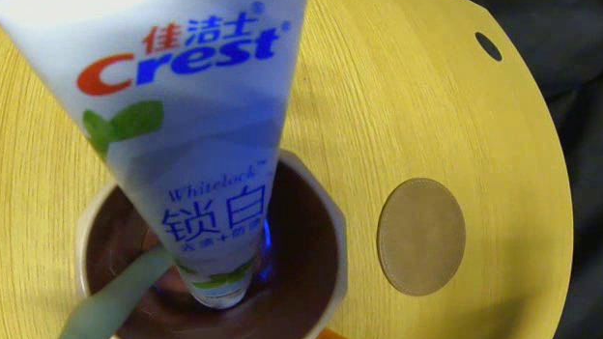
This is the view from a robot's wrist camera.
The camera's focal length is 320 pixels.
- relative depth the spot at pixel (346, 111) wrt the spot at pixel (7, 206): 9 cm.
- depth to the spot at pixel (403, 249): 21 cm.
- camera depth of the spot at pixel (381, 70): 26 cm.
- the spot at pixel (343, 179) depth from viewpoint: 20 cm.
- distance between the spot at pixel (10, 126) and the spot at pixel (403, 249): 30 cm.
